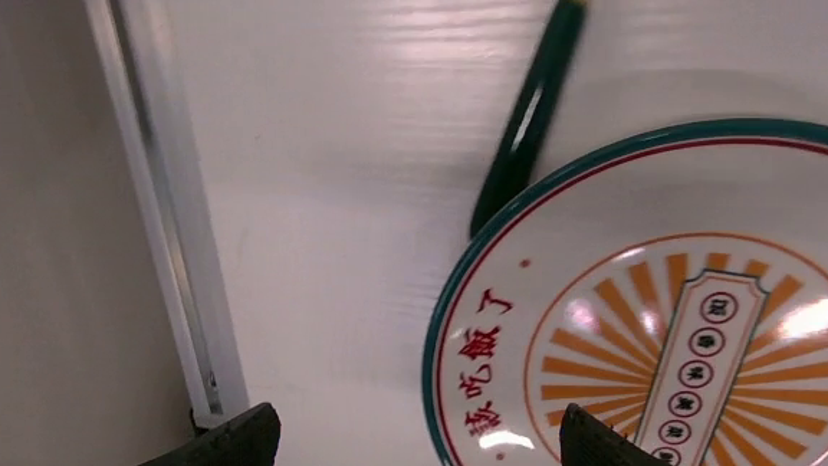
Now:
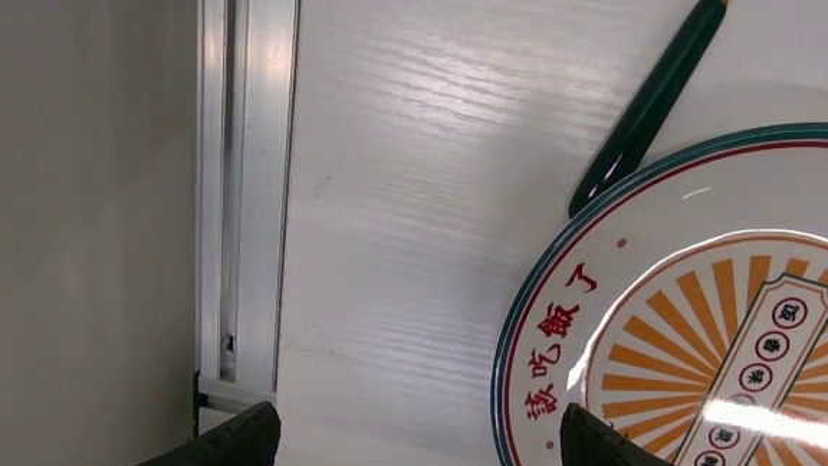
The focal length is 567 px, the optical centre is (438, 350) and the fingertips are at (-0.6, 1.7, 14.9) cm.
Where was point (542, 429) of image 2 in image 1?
[489, 443]
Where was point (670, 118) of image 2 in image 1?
[552, 127]
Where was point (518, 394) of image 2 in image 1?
[455, 416]
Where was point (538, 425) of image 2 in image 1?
[483, 440]
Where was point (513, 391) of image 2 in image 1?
[449, 414]
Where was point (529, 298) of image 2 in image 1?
[441, 328]
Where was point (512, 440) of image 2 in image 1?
[457, 457]
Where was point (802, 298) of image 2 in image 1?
[730, 291]
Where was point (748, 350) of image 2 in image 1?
[682, 348]
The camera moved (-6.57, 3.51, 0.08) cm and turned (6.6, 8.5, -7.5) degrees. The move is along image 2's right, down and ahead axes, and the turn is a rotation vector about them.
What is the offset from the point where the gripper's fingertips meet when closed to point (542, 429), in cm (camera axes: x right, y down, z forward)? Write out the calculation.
In image 1: (489, 443)
Lens distortion: small
Corrected for the turn = (489, 443) rotated by (-6.6, -8.5, 7.5) degrees = (388, 512)
Shift in x = 388 - 542 = -154 px
Pixels from centre = 388 - 438 = -50 px
Depth = (focal length * move right - pixels from centre * move ahead) / shift = (567 * (-6.57) - (-50) * 0.08) / (-154) = (-3725.19 - (-4)) / (-154) = -3721.19 / (-154) = 24.2 cm
Right of the camera = (x - centre x) * depth / focal length = (542 - 438) * 24.2 / 567 = 4.4 cm
Down from the camera = (y - centre y) * depth / focal length = (429 - 350) * 24.2 / 567 = 3.4 cm
Offset = (right, down, depth) - fingertips = (4.4, 3.4, 24.2) - (-0.6, 1.7, 14.9) = (5.0, 1.7, 9.3) cm
Between the fingers? no
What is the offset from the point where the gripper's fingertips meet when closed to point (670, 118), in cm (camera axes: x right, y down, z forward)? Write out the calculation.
In image 1: (552, 127)
Lens distortion: small
Corrected for the turn = (552, 127) rotated by (-6.6, -8.5, 7.5) degrees = (486, 213)
Shift in x = 486 - 670 = -184 px
Pixels from centre = 486 - 438 = 48 px
Depth = (focal length * move right - pixels from centre * move ahead) / shift = (567 * (-6.57) - 48 * 0.08) / (-184) = (-3725.19 - 3.84) / (-184) = -3729.03 / (-184) = 20.3 cm
Right of the camera = (x - centre x) * depth / focal length = (670 - 438) * 20.3 / 567 = 8.3 cm
Down from the camera = (y - centre y) * depth / focal length = (118 - 350) * 20.3 / 567 = -8.3 cm
Offset = (right, down, depth) - fingertips = (8.3, -8.3, 20.3) - (-0.6, 1.7, 14.9) = (8.9, -10.0, 5.4) cm
Between the fingers? no
